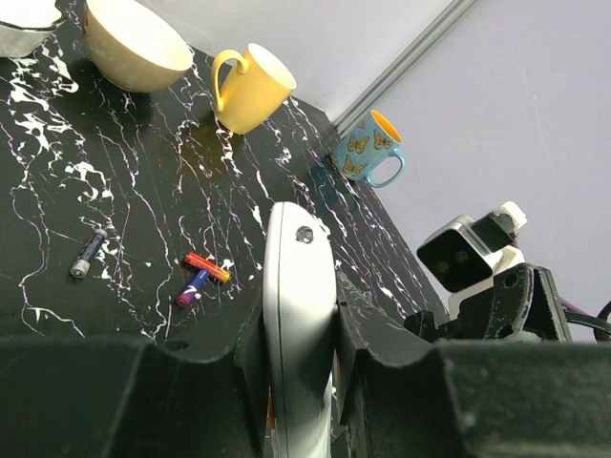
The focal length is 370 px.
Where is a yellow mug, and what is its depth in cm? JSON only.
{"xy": [260, 83], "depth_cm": 47.2}
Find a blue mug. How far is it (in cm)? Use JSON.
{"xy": [374, 140], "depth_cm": 66.9}
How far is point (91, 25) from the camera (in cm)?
35.8
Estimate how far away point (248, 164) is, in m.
0.509
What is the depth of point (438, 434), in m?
0.034
